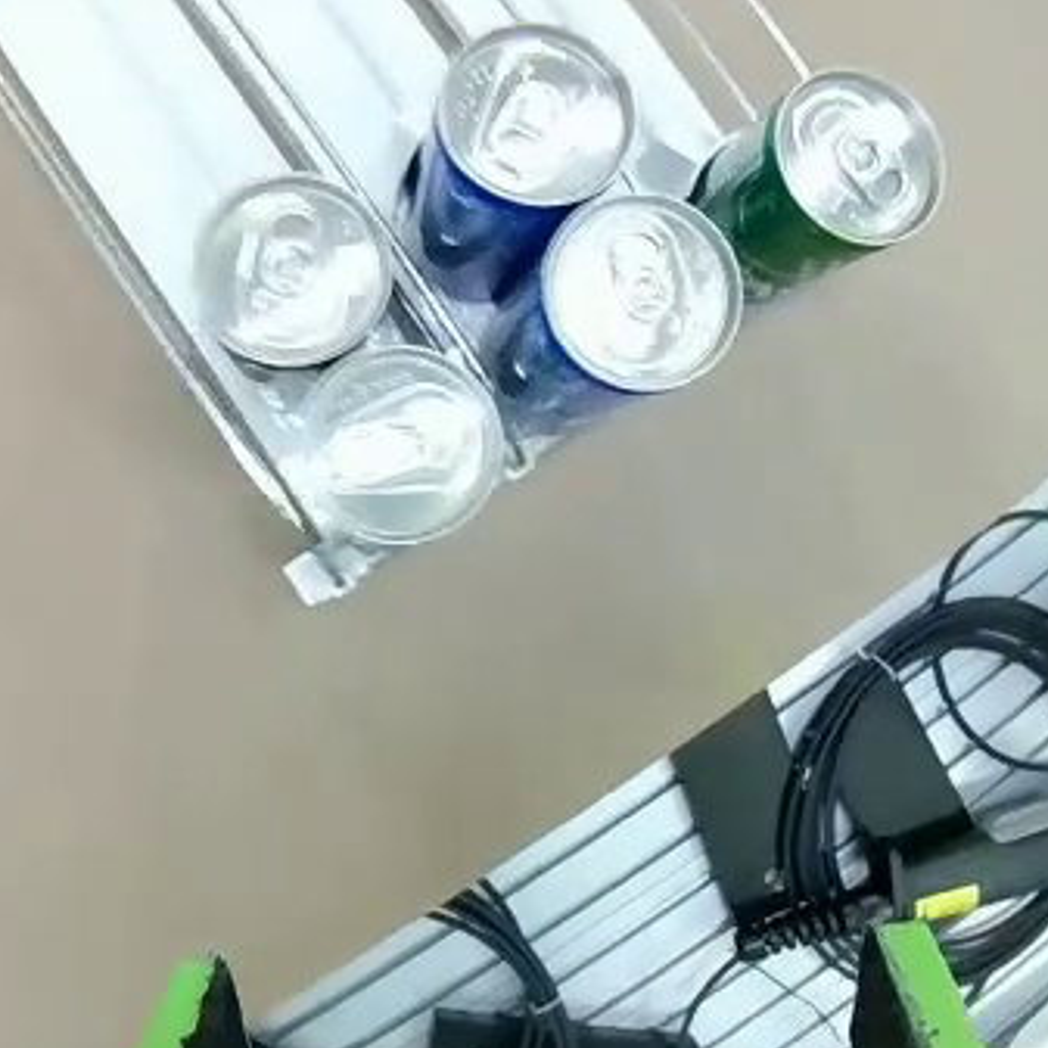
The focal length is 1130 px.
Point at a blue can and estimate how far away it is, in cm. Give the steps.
Position in the image: (629, 309)
Endpoints: (573, 214), (644, 397)
Size in pixels = √((644 - 573)² + (397 - 214)²) = 196 px
True size ≈ 5.0 cm
Depth = focal length × true size / size in pixels = 1130 × 5.0 / 196 = 28.8 cm
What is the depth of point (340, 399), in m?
0.283
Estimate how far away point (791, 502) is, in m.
0.428
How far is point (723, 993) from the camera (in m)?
0.608
